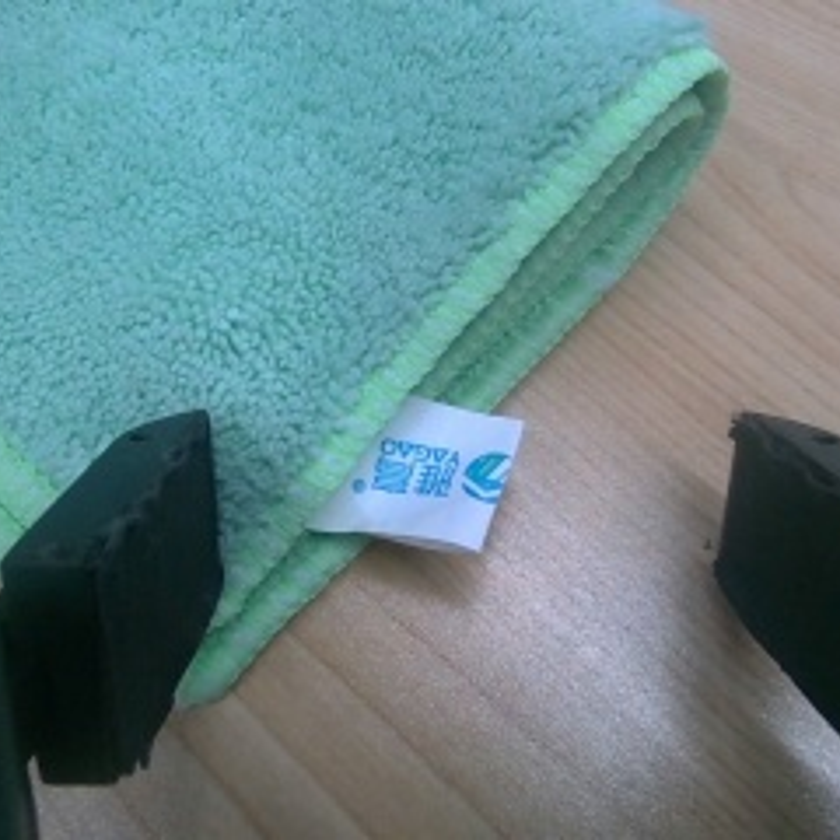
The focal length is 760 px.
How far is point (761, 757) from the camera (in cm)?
9.4
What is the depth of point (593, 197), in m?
0.093
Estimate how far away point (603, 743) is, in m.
0.095
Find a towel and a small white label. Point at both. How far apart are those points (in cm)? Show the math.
Towel: at (225, 211), depth ≈ 9.9 cm
Small white label: at (425, 474), depth ≈ 8.8 cm
Offset in the image plane ≈ 4.2 cm
Depth offset = 9.9 - 8.8 = 1.1 cm
Distance = √(offset in the image plane² + depth offset²) = √(4.2² + 1.1²) = 4.3 cm
